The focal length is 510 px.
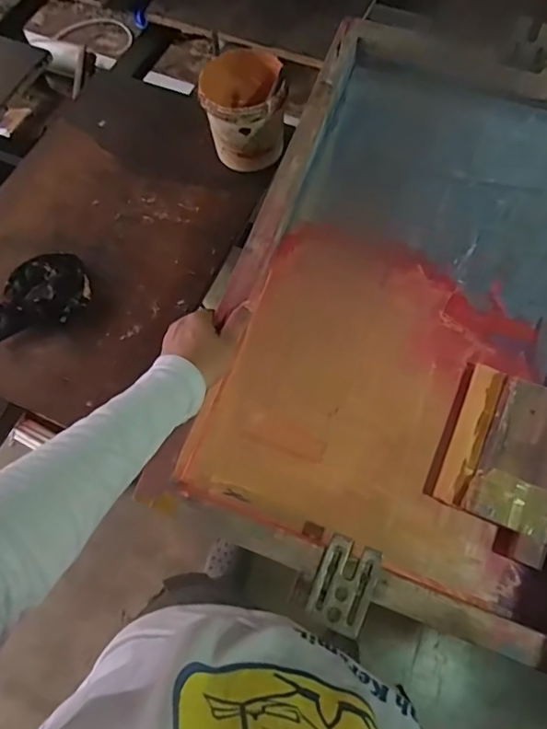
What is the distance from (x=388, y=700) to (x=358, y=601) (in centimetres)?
7.9

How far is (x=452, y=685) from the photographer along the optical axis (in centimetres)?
129.8

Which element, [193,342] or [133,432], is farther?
[193,342]

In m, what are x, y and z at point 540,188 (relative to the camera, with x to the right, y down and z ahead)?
(0.324, -0.214, 0.622)

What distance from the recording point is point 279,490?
548mm

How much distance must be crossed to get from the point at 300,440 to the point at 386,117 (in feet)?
1.424

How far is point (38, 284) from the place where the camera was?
72.5cm

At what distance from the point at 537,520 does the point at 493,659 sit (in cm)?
103.1

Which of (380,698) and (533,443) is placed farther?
(533,443)

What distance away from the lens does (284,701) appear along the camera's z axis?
1.202 feet

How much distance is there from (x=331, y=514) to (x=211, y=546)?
103.5 cm

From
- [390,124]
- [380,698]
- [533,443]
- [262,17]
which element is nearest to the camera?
[380,698]

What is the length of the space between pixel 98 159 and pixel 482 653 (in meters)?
1.423

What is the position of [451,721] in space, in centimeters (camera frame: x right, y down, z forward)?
(44.6, 89.4, 128.3)

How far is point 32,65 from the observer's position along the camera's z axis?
993 mm

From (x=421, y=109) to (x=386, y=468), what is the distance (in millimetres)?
461

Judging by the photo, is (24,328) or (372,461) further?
(24,328)

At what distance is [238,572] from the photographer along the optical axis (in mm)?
1368

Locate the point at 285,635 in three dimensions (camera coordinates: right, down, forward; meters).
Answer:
(0.010, 0.238, 0.449)

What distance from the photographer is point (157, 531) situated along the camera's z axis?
1.455 metres

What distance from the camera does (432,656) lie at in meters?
1.332

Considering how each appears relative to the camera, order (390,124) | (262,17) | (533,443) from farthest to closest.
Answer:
(262,17) > (390,124) > (533,443)

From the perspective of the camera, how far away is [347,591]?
0.474 m
